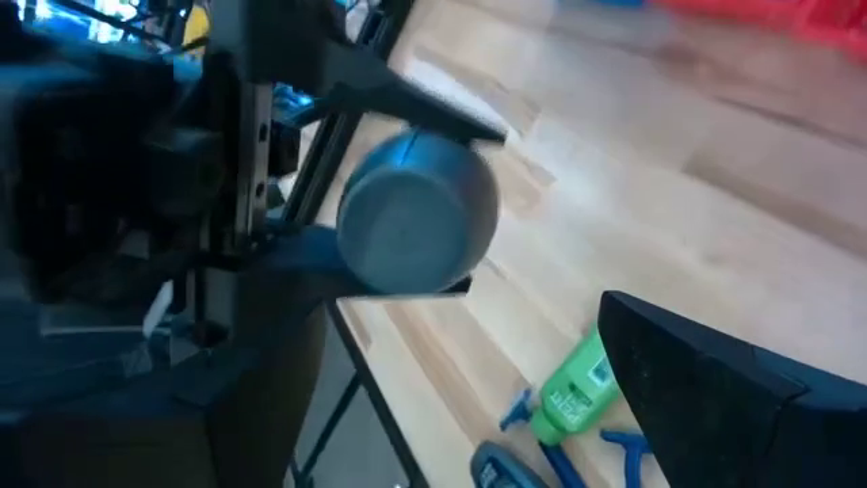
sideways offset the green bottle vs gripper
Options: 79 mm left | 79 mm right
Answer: 79 mm right
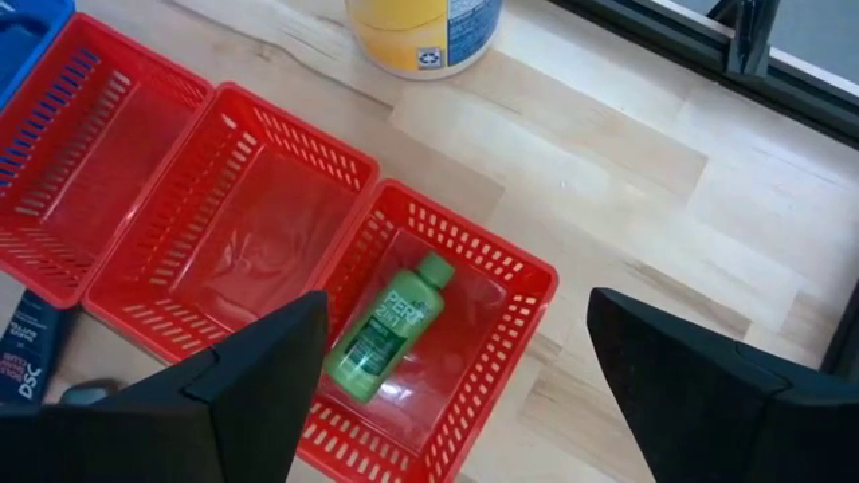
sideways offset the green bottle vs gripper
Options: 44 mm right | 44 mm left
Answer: 44 mm left
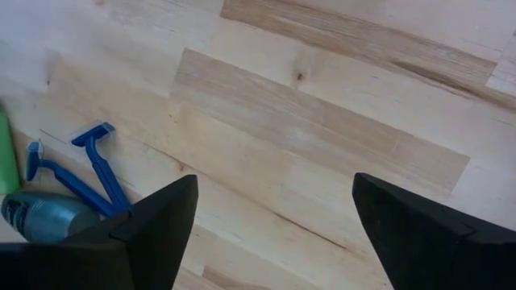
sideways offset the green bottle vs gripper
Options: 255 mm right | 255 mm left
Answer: 255 mm left
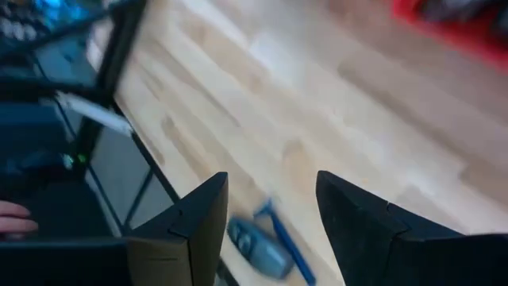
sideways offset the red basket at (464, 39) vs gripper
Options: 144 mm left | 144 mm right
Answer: 144 mm right
